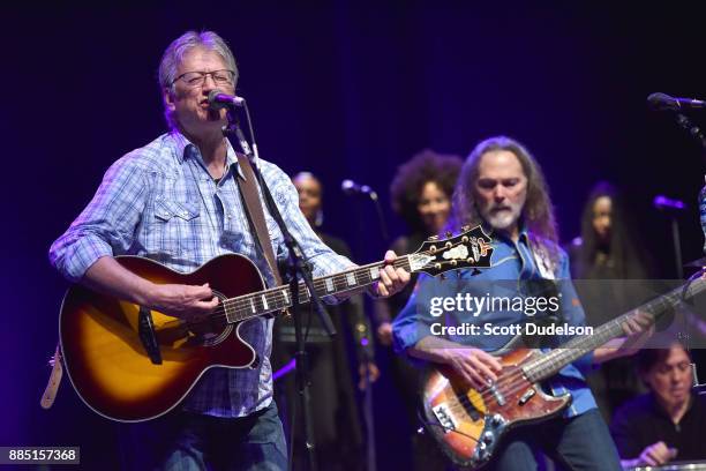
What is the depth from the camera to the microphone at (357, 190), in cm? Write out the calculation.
Opposite edges: (341, 184), (378, 196)
Actual span parallel to the image plane ≈ 29.4 cm
Span in pixels = sqrt((378 - 341)^2 + (196 - 184)^2) = 39 px
Focal length ≈ 1960 px
Distance from the camera = focal length * actual span / span in pixels = 1960 * 29.4 / 39 = 1477.5 cm
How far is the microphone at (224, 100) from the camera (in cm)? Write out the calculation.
Opposite edges: (208, 96), (244, 104)
Actual span parallel to the image plane ≈ 14.4 cm
Span in pixels = sqrt((244 - 208)^2 + (104 - 96)^2) = 37 px
Distance from the camera = focal length * actual span / span in pixels = 1960 * 14.4 / 37 = 762.8 cm
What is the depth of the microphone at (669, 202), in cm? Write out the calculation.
Opposite edges: (652, 201), (686, 206)
Actual span parallel to the image plane ≈ 22.1 cm
Span in pixels = sqrt((686 - 652)^2 + (206 - 201)^2) = 34 px
Distance from the camera = focal length * actual span / span in pixels = 1960 * 22.1 / 34 = 1274.0 cm
